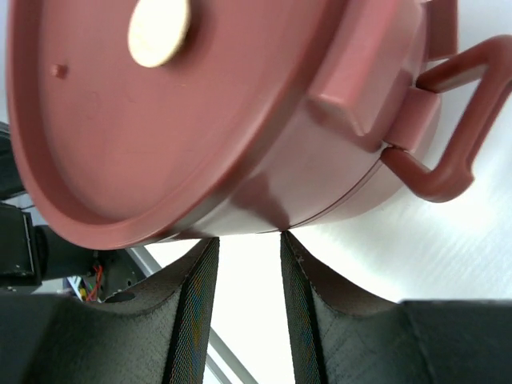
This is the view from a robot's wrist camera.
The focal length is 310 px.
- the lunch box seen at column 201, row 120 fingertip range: 0.085 meters
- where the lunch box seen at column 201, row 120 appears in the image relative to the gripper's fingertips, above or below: above
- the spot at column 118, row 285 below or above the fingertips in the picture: below
